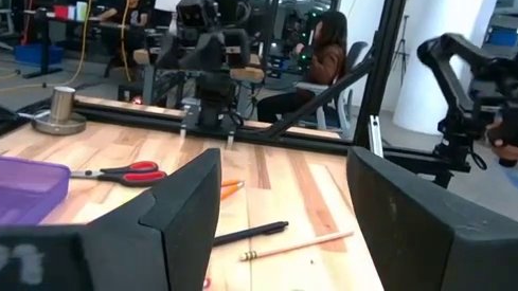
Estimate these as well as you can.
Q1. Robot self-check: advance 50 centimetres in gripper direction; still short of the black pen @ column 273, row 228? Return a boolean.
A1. False

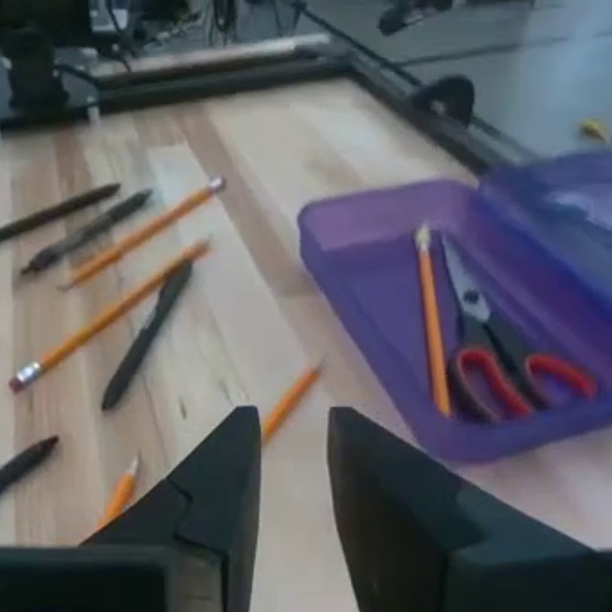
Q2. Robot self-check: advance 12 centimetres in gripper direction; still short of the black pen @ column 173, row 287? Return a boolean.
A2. True

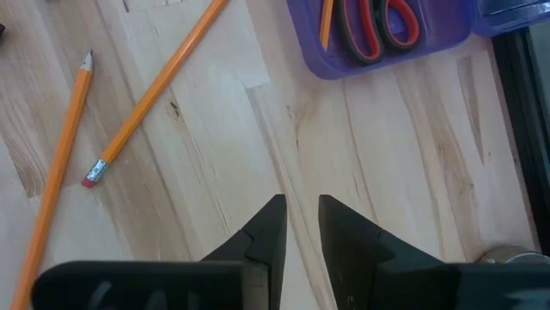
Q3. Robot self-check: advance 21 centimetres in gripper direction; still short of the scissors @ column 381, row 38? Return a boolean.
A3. False

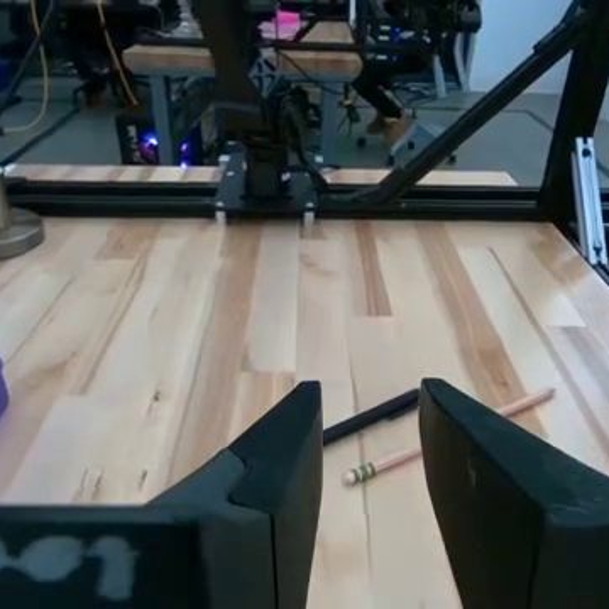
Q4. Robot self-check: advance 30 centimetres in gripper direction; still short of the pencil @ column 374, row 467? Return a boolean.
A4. False

